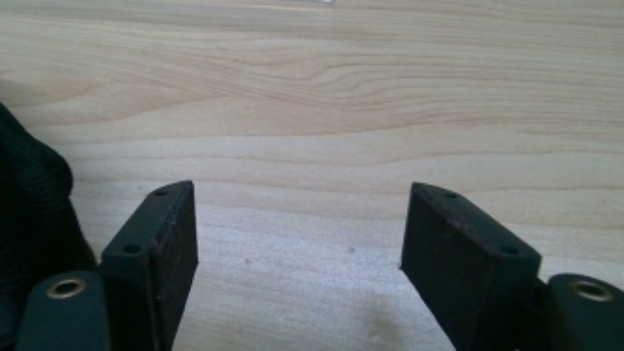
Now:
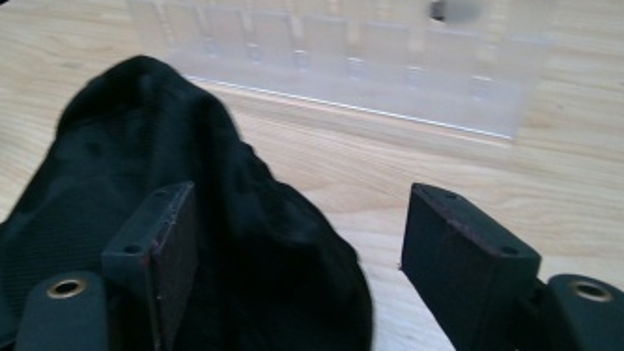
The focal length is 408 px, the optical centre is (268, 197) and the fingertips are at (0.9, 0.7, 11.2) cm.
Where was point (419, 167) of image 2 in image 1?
[217, 48]
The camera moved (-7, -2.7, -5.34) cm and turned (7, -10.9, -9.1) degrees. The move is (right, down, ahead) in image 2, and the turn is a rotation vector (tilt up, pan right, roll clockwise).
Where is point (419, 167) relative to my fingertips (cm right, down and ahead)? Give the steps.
Same point in image 1: (217, 48)
Lens distortion: small
Corrected for the turn = (217, 48) rotated by (-7, 10.9, 9.1) degrees = (315, 102)
Disparity in x = 315 - 419 = -104 px
Pixels from centre = 315 - 268 = 47 px
Depth = (focal length · move right - pixels from centre · move ahead) / disparity = (408 · (-7) - 47 · (-5.34)) / (-104) = (-2856 - (-250.98)) / (-104) = -2605.02 / (-104) = 25.0 cm
Right of the camera = (x - centre x) · depth / focal length = (419 - 268) · 25.0 / 408 = 9.3 cm
Down from the camera = (y - centre y) · depth / focal length = (167 - 197) · 25.0 / 408 = -1.8 cm
From the fingertips = (right, down, depth) - fingertips = (9.3, -1.8, 25.0) - (0.9, 0.7, 11.2) = (8.4, -2.5, 13.8) cm
Between the fingers? no
